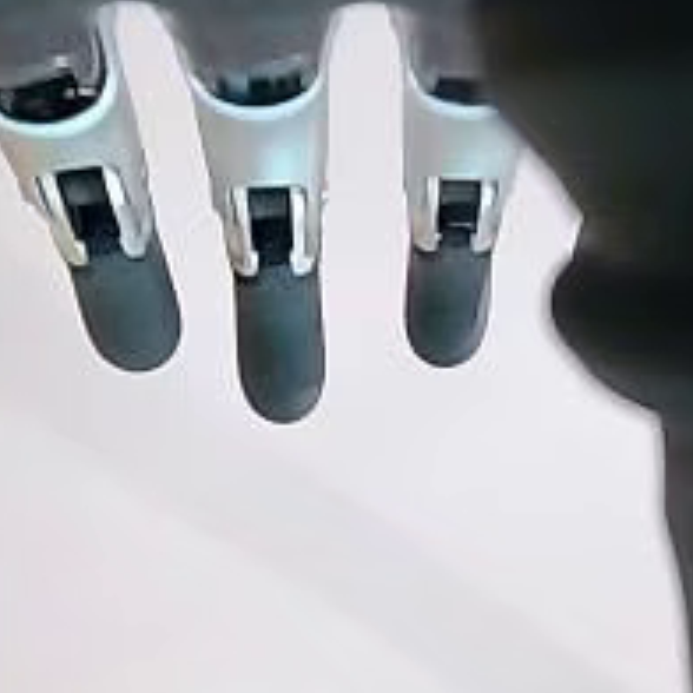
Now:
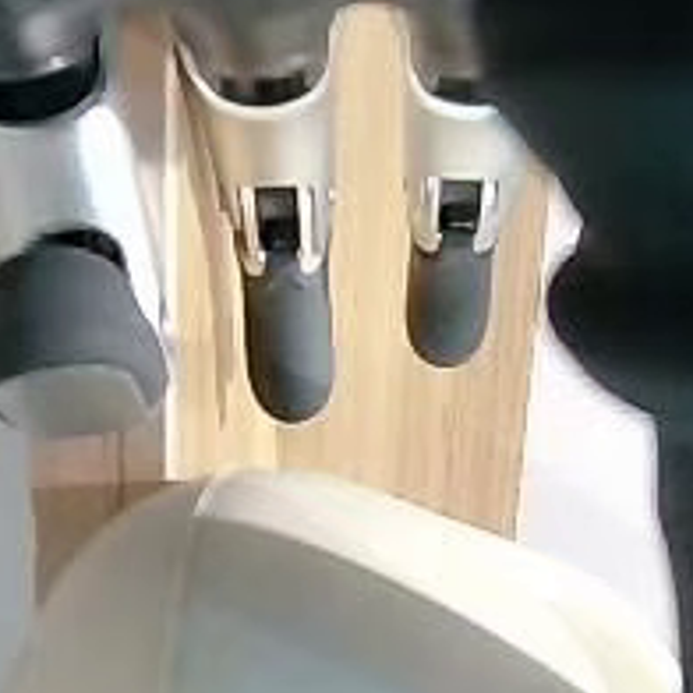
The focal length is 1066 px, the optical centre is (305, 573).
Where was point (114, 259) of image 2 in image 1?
moved
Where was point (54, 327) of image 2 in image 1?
moved
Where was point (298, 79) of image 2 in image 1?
on the gripper
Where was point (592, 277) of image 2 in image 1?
on the gripper
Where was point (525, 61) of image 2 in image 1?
on the gripper
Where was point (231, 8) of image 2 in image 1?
on the gripper
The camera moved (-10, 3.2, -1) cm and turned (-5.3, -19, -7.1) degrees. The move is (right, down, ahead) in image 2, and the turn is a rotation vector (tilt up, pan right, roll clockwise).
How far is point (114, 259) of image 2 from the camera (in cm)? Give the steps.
In image 1: it moved, so can't triangulate
Depth by eye ≈ 11.0 cm
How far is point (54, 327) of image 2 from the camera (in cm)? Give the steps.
In image 1: it moved, so can't triangulate
Depth by eye ≈ 10.0 cm
